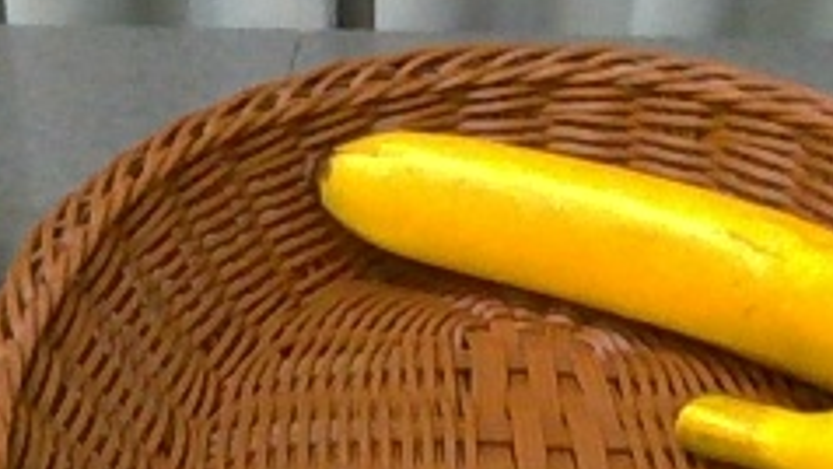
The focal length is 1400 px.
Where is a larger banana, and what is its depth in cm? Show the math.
Location: (715, 267)
Edge pixels: (639, 318), (681, 184)
Size in the image = √((681 - 639)² + (318 - 184)²) = 140 px
Physical size ≈ 3.8 cm
Depth = focal length × physical size / size in the image = 1400 × 3.8 / 140 = 38.0 cm
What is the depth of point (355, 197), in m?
0.395
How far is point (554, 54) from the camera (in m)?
0.425
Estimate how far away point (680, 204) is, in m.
0.373
